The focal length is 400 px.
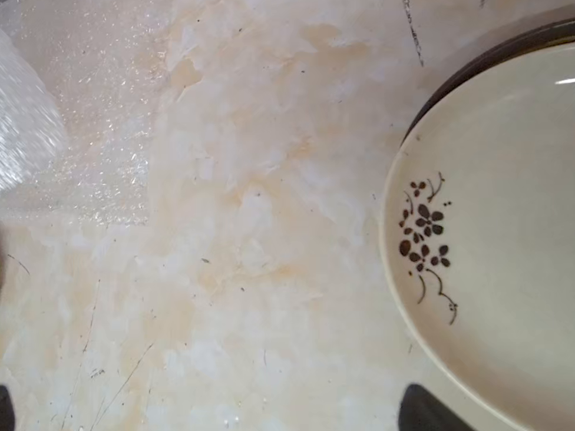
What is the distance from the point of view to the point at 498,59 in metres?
0.21

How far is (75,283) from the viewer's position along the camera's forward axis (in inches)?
12.45

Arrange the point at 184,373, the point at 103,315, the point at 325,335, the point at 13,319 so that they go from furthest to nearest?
1. the point at 13,319
2. the point at 103,315
3. the point at 184,373
4. the point at 325,335

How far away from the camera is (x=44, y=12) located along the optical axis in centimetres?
39.8

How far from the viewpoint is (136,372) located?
0.28 metres

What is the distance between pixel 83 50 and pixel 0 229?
0.20 meters

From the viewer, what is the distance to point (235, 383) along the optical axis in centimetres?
25.3

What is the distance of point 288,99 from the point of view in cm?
26.9

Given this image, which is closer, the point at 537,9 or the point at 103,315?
the point at 537,9

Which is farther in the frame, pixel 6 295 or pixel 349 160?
pixel 6 295

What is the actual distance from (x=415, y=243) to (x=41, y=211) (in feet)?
1.08

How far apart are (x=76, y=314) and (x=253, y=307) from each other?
166 mm

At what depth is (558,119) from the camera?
210 millimetres

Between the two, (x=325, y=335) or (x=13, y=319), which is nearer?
(x=325, y=335)

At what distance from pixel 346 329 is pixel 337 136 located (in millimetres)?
105

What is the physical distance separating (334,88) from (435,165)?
0.253 ft

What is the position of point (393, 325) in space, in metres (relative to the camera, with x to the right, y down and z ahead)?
(0.052, 0.053, 0.228)

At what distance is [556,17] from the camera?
0.22 meters

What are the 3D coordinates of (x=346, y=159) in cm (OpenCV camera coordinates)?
(3.3, -3.2, 25.0)

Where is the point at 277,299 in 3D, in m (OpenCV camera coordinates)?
(-0.009, 0.048, 0.252)

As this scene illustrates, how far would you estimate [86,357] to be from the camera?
29.9 centimetres

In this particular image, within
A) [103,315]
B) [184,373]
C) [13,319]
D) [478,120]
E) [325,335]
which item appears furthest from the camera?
[13,319]

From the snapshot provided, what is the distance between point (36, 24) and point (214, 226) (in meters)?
0.35
